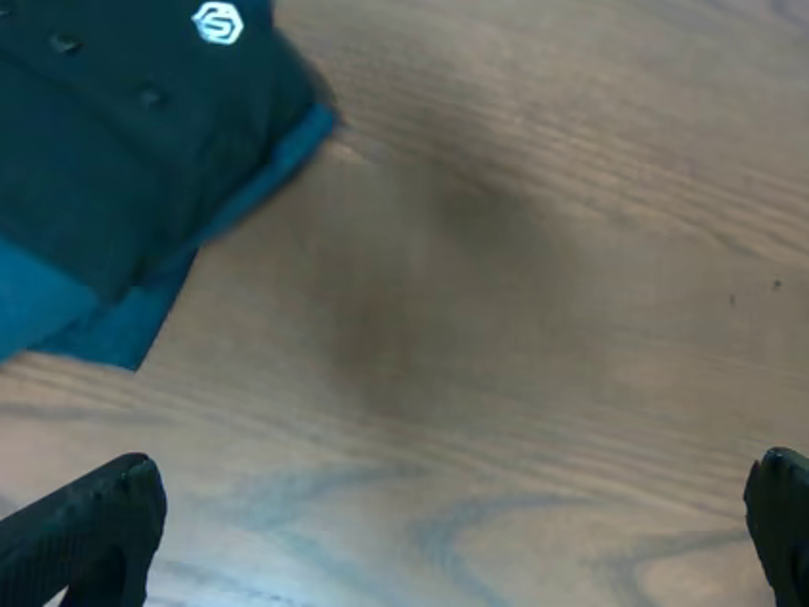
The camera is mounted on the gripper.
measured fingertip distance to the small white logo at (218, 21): 292 mm.
